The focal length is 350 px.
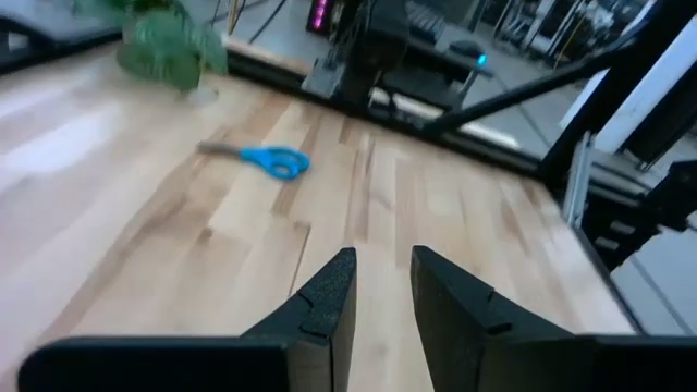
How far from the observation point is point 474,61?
954mm

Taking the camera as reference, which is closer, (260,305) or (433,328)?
(433,328)

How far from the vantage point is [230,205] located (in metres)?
0.33

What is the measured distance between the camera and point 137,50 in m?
0.42

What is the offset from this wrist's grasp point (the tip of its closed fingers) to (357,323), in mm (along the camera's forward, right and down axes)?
(163, -5, 77)

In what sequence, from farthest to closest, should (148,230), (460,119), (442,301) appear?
(460,119)
(148,230)
(442,301)

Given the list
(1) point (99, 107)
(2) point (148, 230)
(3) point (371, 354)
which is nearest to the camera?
(3) point (371, 354)

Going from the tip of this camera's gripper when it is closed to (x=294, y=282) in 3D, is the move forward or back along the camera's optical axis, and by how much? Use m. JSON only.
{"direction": "forward", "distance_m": 0.175}

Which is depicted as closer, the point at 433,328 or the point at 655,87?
the point at 433,328

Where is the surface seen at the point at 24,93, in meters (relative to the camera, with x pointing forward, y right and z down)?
(0.363, -0.340, -0.111)

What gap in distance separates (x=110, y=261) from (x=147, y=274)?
2.7 cm

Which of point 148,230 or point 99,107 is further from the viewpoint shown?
point 99,107

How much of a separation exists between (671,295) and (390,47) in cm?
254.7

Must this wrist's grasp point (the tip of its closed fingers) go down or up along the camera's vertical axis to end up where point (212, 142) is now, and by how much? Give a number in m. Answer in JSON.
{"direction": "up", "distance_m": 0.085}

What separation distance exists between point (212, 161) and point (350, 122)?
0.24 meters

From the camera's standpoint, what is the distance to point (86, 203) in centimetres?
28.1

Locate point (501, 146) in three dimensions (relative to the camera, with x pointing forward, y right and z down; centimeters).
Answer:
(63.0, 26.8, -9.5)

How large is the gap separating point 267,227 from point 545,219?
0.40 m

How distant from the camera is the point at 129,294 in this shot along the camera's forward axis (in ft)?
0.77

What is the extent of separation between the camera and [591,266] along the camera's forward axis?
1.461ft

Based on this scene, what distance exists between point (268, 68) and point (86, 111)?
0.927ft

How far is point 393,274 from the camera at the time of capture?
0.33 metres

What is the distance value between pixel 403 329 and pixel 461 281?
0.725ft

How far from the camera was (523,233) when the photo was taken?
0.46m

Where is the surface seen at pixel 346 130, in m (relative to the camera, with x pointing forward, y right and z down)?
(0.529, -0.007, -0.104)

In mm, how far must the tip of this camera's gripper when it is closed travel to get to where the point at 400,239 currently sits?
266

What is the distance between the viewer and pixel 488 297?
0.07 meters
